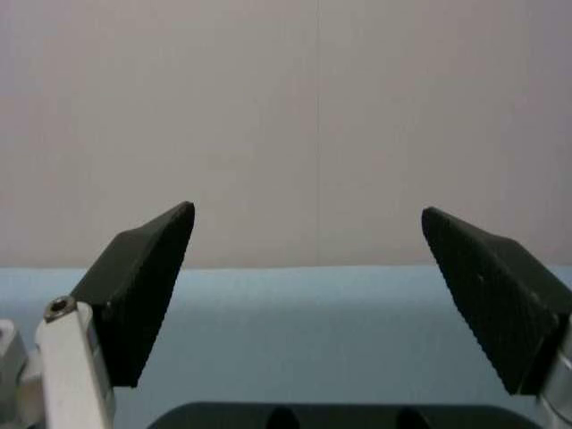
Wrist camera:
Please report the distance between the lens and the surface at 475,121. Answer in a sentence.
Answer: I'd estimate 0.603 meters.
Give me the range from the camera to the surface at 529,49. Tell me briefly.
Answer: Approximately 0.577 meters.
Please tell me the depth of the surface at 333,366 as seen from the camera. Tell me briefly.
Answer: Somewhere near 0.593 meters.
